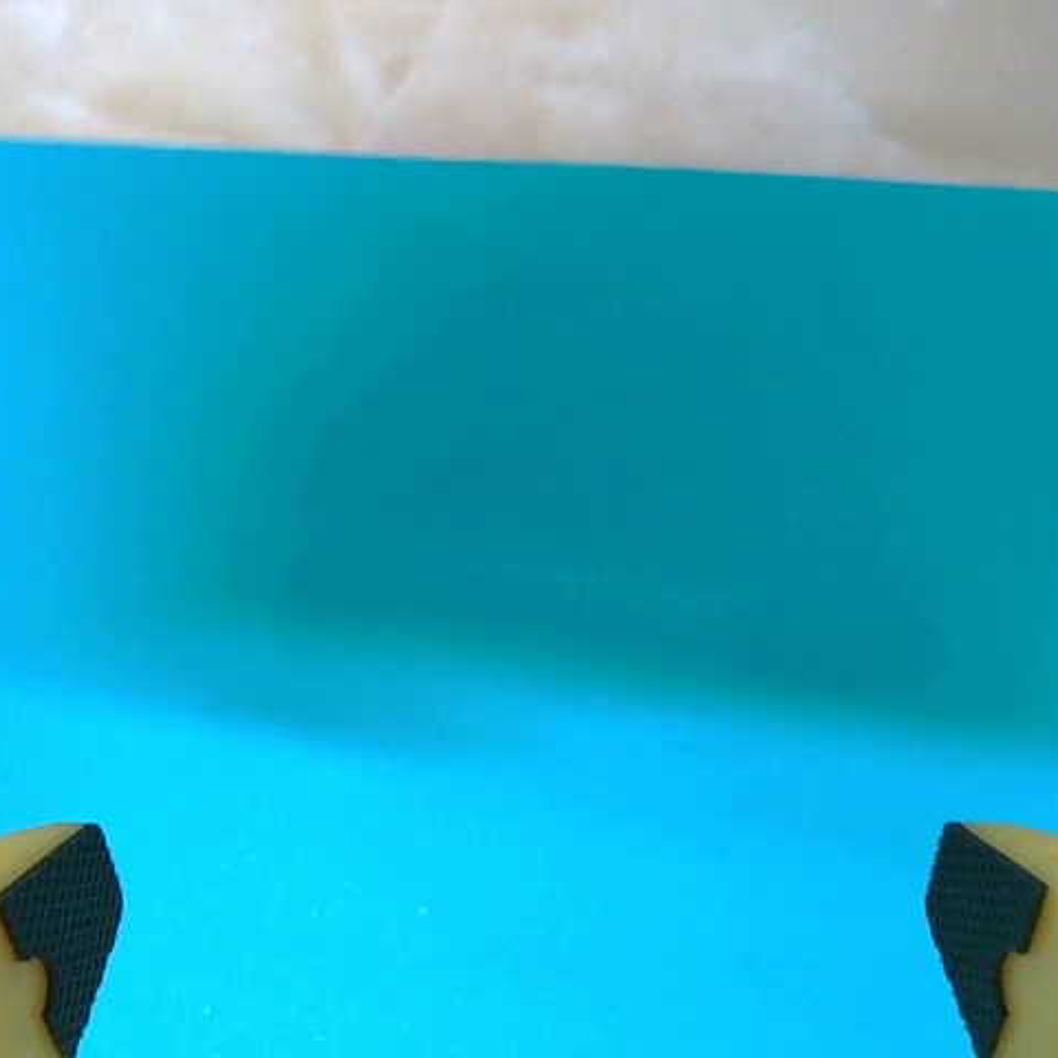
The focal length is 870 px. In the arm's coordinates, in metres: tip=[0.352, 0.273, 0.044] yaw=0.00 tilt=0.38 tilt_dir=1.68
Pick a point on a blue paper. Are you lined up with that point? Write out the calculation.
Blue paper: pixel (523, 583)
Spot straight below the gripper: (534, 757)
Offset right in the picture ~ -0.001 m
Offset up in the picture ~ 0.026 m
Picture right, in the arm's axes = (cos(yaw), sin(yaw)) = (cos(0.00), sin(0.00)) = (1.000, 0.000)
Picture up, in the arm's axes = (-sin(yaw), cos(yaw)) = (0.000, 1.000)
Move = offset right * picture right + offset up * picture up = -0.001 * (1.000, 0.000) + 0.026 * (0.000, 1.000) = (-0.001, 0.026) m
Goal = tip + move = (0.352, 0.273) + (-0.001, 0.026) = (0.351, 0.299) m
Length of the move = sqrt((-0.001)**2 + 0.026**2) = 0.026 m
Lined up (within 0.02 m)? 0.026 >= 0.02, so no
